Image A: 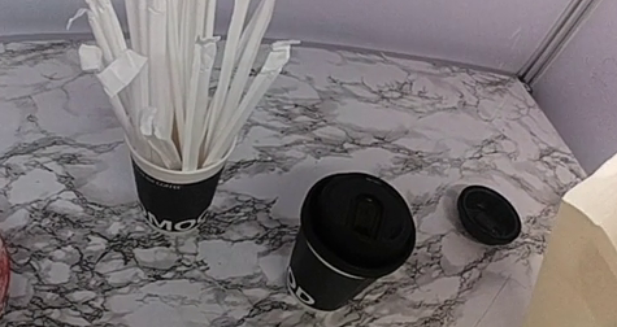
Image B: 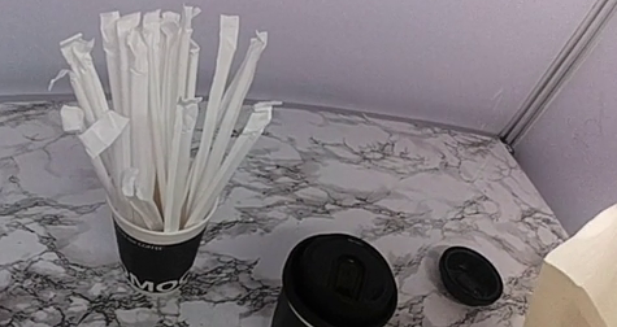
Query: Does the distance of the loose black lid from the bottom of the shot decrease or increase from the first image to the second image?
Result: decrease
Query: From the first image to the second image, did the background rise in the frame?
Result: no
